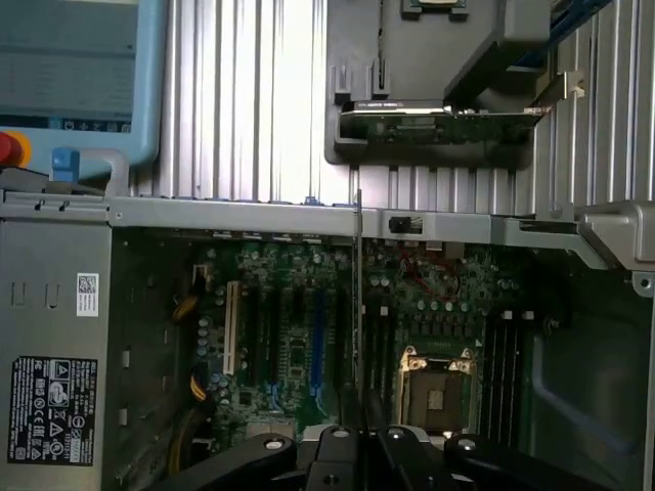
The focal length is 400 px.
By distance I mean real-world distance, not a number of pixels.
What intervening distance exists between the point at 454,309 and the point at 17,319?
0.34m

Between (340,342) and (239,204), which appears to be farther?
(340,342)

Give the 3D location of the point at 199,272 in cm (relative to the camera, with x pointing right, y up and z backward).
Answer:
(-11.4, -2.0, -35.8)

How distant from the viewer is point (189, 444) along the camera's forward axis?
0.31 m

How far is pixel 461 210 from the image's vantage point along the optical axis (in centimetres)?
40.3

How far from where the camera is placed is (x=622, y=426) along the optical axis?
0.27 m

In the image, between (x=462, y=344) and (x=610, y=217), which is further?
(x=462, y=344)

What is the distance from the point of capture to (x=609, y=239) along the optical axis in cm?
23.8

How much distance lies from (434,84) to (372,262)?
187 mm

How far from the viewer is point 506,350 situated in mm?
386

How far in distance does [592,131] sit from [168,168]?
1.407ft

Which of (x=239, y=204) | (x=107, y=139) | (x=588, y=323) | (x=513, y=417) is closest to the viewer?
(x=239, y=204)

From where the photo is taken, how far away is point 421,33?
395mm

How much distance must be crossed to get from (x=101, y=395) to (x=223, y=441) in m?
0.18

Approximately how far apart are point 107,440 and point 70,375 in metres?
0.05

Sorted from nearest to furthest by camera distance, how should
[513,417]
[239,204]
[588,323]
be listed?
[239,204] → [588,323] → [513,417]

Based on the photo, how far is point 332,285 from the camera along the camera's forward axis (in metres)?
0.39

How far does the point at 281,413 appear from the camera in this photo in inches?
15.22

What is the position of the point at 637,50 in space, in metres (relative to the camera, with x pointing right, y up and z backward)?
(0.315, 0.203, -0.405)

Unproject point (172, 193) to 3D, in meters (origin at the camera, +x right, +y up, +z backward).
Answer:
(-0.153, 0.056, -0.398)

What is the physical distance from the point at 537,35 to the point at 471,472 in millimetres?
274

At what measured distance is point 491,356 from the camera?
386 millimetres

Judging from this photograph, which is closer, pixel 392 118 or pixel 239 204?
pixel 239 204
